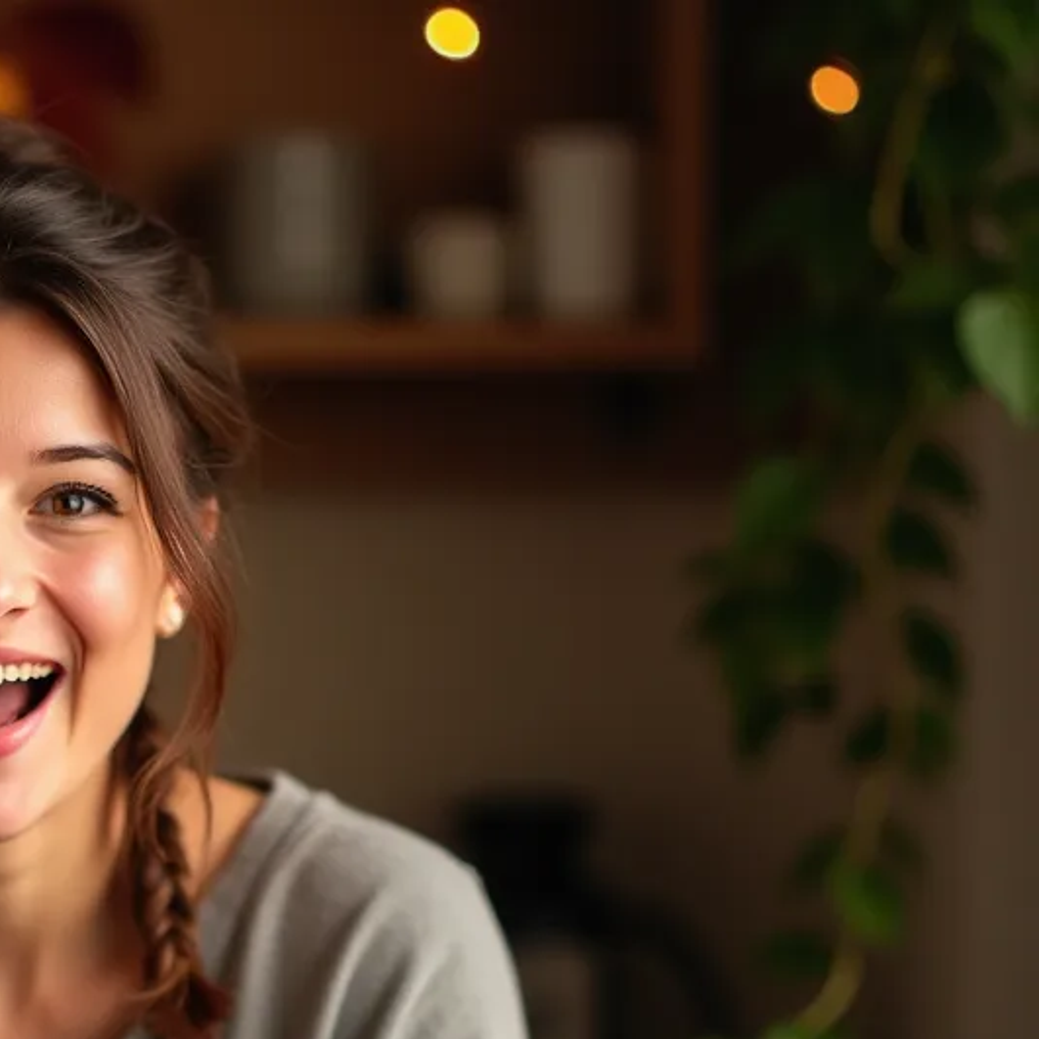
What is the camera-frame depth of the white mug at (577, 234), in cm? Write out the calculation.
Opposite edges: (577, 124), (577, 321)
Actual span across the view ≈ 11.0 cm
Span in pixels = 321 − 124 = 197 px
Focal length ≈ 5810 px
Depth = focal length × actual span ÷ span in pixels = 5810 × 11.0 ÷ 197 = 324.4 cm
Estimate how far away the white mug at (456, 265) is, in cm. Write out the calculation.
Opposite edges: (456, 209), (456, 322)
Actual span across the view ≈ 6.3 cm
Span in pixels = 322 − 209 = 113 px
Depth = focal length × actual span ÷ span in pixels = 5810 × 6.3 ÷ 113 = 323.9 cm
